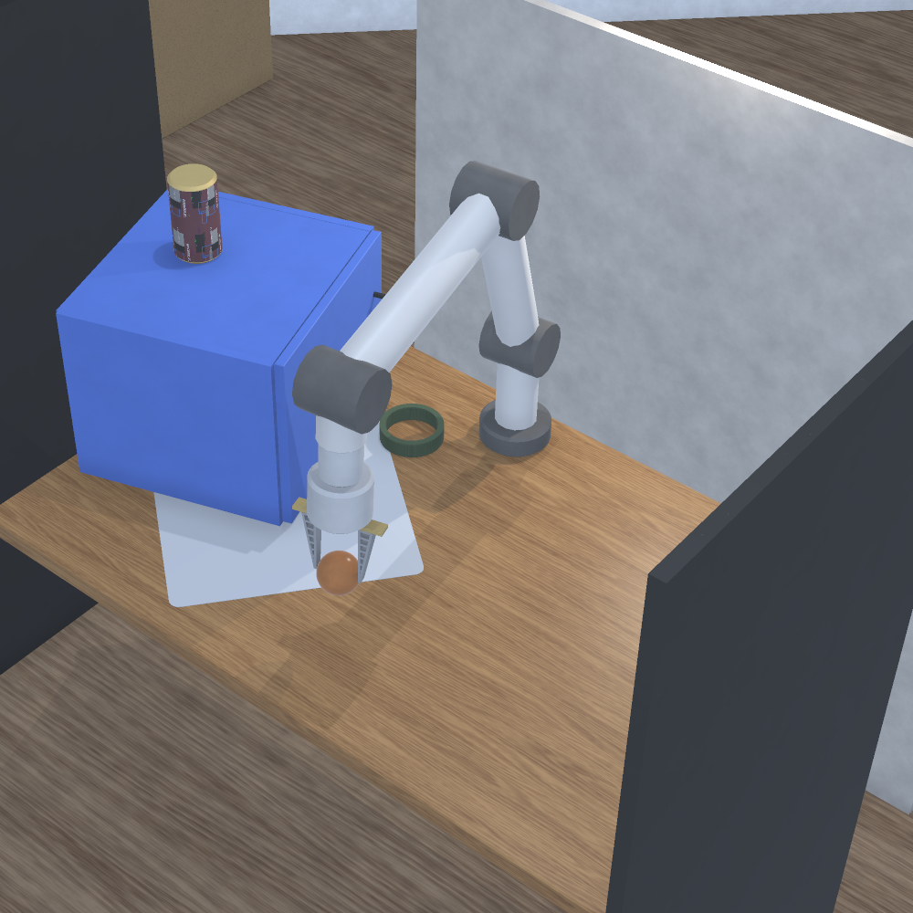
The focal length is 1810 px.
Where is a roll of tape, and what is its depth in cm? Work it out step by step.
Location: (412, 446)
Edge pixels: (380, 430), (443, 430)
Apparent span = 443 - 380 = 63 px
Physical span ≈ 9.0 cm
Depth = focal length * physical span / apparent span = 1810 * 9.0 / 63 = 258.6 cm
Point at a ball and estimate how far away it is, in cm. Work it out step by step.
Location: (338, 572)
Edge pixels: (336, 550), (338, 594)
Apparent span = sqrt((338 - 336)^2 + (594 - 550)^2) = 44 px
Physical span ≈ 5.4 cm
Depth = focal length * physical span / apparent span = 1810 * 5.4 / 44 = 222.1 cm
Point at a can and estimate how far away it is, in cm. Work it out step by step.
Location: (194, 213)
Edge pixels: (190, 163), (199, 263)
Apparent span = sqrt((199 - 190)^2 + (263 - 163)^2) = 100 px
Physical span ≈ 13.3 cm
Depth = focal length * physical span / apparent span = 1810 * 13.3 / 100 = 240.7 cm
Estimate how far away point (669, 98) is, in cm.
256.5
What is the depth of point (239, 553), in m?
2.427
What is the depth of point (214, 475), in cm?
245.3
